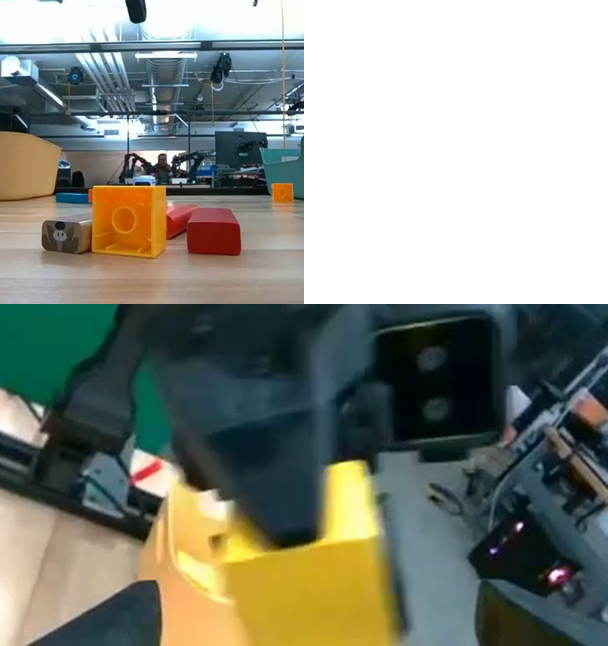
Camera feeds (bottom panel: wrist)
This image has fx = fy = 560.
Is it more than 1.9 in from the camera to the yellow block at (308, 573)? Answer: Yes.
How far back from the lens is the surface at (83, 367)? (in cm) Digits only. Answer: 57.3
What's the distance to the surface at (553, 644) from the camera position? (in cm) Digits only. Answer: 8.3
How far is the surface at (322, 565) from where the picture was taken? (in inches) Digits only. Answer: 4.1
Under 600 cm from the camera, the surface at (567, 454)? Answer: Yes.
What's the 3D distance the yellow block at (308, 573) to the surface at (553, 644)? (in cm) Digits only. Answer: 4.3
